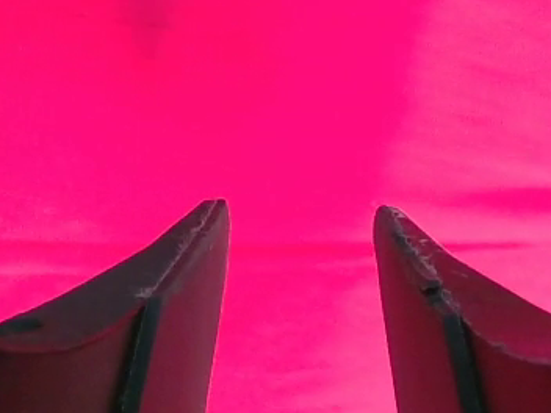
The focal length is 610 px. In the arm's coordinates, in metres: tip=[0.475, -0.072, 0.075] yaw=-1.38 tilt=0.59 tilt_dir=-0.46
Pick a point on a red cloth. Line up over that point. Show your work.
Red cloth: at (61, 53)
Going straight down, the gripper lands at: (235, 127)
Offset right in the image ≈ -0.049 m
Offset up in the image ≈ 0.030 m
Image right, in the arm's axes = (cos(yaw), sin(yaw)) = (cos(-1.38), sin(-1.38)) = (0.190, -0.982)
Image up, in the arm's axes = (-sin(yaw), cos(yaw)) = (0.982, 0.190)
Move = offset right × image right + offset up × image up = -0.049 × (0.190, -0.982) + 0.030 × (0.982, 0.190) = (0.020, 0.054) m
New position = tip + move = (0.475, -0.072) + (0.020, 0.054) = (0.495, -0.018) m
Distance to move = √(0.020² + 0.054²) = 0.058 m
Lined up already (within 0.02 m)? 0.058 ≥ 0.02, so no
